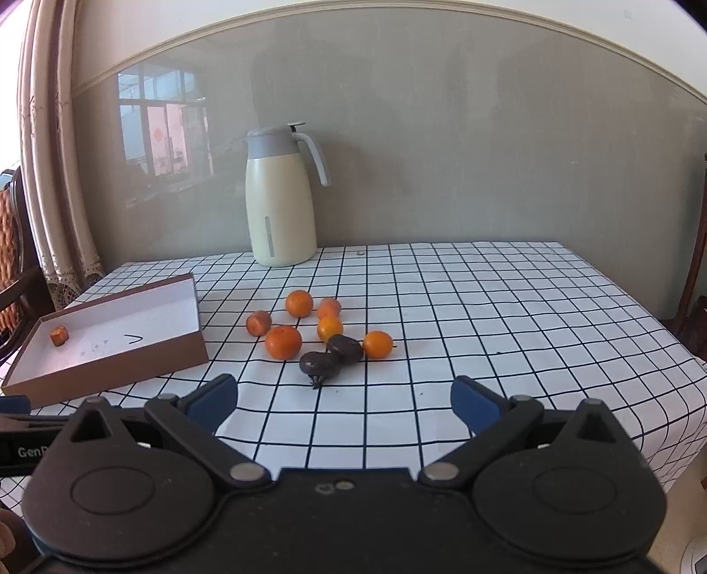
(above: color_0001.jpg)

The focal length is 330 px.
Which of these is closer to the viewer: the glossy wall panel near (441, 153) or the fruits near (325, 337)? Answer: The fruits
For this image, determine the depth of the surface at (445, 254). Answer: About 63 cm
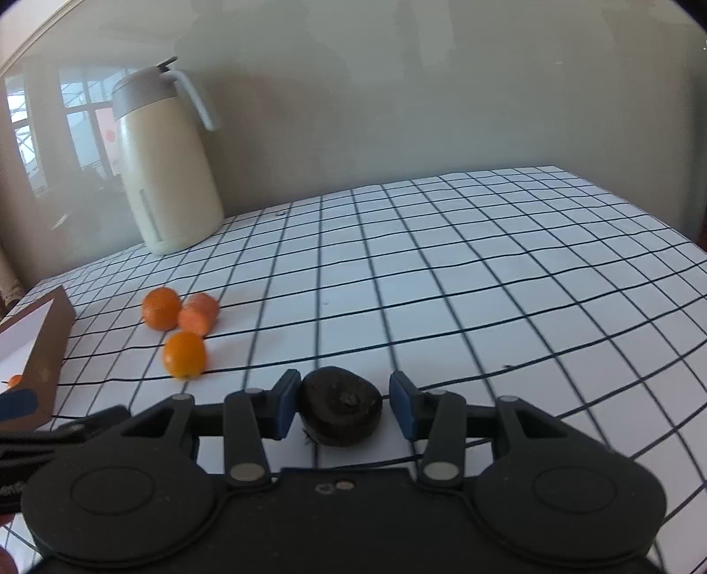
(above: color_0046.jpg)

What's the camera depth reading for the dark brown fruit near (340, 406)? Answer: About 12 cm
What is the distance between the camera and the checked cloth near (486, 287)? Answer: About 23 cm
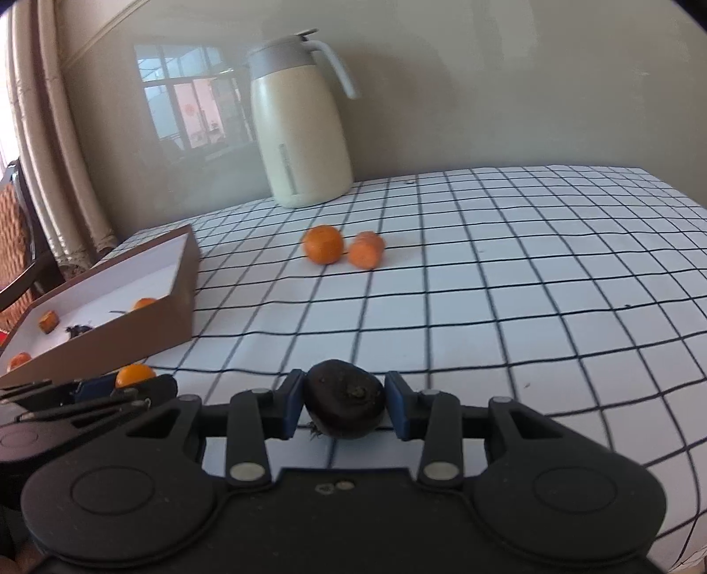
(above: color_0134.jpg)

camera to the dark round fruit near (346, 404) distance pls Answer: About 12 cm
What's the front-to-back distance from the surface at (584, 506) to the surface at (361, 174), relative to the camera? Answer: About 51 cm
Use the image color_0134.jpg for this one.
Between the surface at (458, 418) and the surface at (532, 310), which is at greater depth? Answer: The surface at (532, 310)
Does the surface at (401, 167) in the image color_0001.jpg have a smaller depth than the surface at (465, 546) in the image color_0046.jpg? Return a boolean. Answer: False
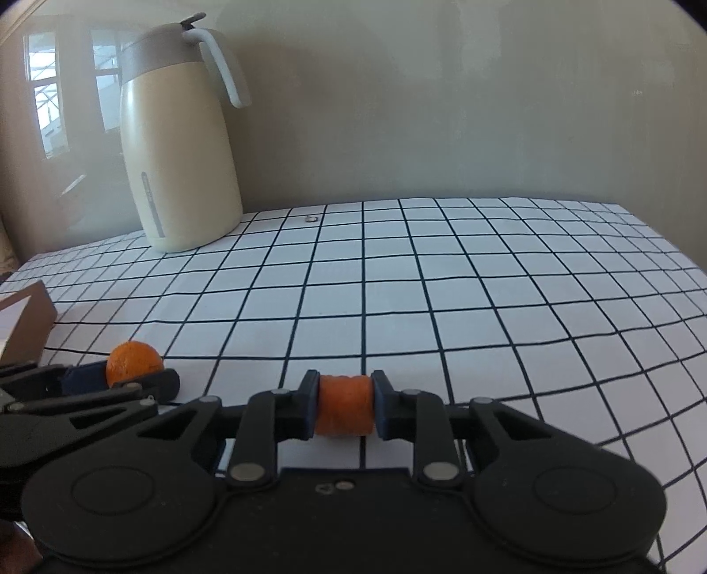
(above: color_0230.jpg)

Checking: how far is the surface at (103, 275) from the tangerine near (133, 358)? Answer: About 25 cm
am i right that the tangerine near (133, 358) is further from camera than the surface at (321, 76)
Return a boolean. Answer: False
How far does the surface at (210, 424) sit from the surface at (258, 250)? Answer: About 27 cm
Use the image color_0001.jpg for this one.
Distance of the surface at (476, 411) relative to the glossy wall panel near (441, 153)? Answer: About 64 cm
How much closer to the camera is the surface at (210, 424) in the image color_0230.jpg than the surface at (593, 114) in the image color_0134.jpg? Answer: 31 cm
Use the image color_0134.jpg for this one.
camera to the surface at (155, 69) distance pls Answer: About 47 cm
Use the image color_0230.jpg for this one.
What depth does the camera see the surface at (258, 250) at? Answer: About 32 cm
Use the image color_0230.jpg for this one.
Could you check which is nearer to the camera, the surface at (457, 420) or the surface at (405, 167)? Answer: The surface at (457, 420)
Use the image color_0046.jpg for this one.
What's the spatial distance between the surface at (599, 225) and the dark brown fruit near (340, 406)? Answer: About 34 cm
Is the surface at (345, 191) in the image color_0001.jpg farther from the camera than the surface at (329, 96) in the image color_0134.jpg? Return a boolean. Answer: True
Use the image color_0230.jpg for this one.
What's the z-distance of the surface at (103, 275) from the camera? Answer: About 33 cm
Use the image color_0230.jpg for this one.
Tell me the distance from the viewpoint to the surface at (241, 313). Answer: About 24 cm
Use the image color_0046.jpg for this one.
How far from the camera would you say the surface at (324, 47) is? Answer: About 38 cm
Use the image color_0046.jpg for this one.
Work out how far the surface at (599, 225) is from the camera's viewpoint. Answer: About 27 cm
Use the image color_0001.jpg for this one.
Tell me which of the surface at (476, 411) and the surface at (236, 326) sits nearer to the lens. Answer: The surface at (476, 411)
